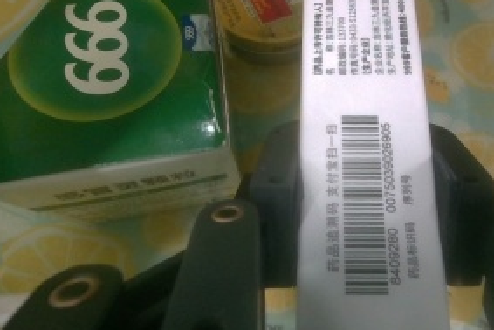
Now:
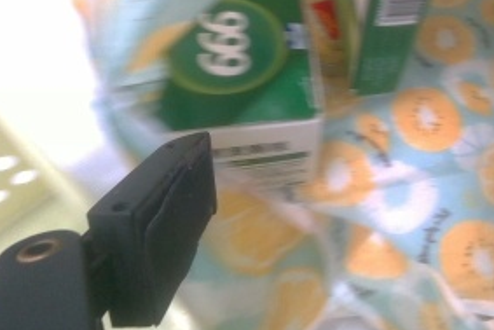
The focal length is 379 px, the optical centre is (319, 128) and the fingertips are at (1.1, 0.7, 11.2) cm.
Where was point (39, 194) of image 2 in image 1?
out of view
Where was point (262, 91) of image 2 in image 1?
[149, 113]
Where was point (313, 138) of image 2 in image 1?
[227, 162]
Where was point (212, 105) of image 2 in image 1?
[78, 138]
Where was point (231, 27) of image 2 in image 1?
[107, 23]
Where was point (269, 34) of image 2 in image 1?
[160, 31]
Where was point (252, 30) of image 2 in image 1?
[136, 27]
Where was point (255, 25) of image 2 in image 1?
[140, 19]
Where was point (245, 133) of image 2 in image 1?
[129, 170]
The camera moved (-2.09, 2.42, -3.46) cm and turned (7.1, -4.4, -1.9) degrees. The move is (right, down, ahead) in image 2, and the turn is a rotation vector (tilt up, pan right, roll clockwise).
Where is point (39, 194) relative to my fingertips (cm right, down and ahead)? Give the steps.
Same point in image 1: out of view, so can't triangulate
Depth by eye ≈ 19.9 cm
Right of the camera ≈ -14.9 cm
Down from the camera ≈ 3.5 cm
Offset = (right, down, depth) - fingertips = (-14.9, 3.5, 19.9) - (1.1, 0.7, 11.2) = (-16.0, 2.8, 8.7) cm
Between the fingers? no
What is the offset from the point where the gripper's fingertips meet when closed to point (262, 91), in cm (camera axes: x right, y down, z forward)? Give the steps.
Same point in image 1: (149, 113)
Lens distortion: small
Without the rotation = (149, 113) rotated by (-7.1, 4.4, 1.9) degrees = (182, 155)
Disparity in x = 182 - 262 = -80 px
Pixels from centre = 182 - 319 = -137 px
Depth = (focal length × move right - pixels from centre × move ahead) / disparity = (379 × (-2.09) - (-137) × (-3.46)) / (-80) = (-792.11 - 474.02) / (-80) = -1266.13 / (-80) = 15.8 cm
Right of the camera = (x - centre x) × depth / focal length = (262 - 319) × 15.8 / 379 = -2.4 cm
Down from the camera = (y - centre y) × depth / focal length = (91 - 128) × 15.8 / 379 = -1.5 cm
Offset = (right, down, depth) - fingertips = (-2.4, -1.5, 15.8) - (1.1, 0.7, 11.2) = (-3.5, -2.2, 4.6) cm
Between the fingers? no
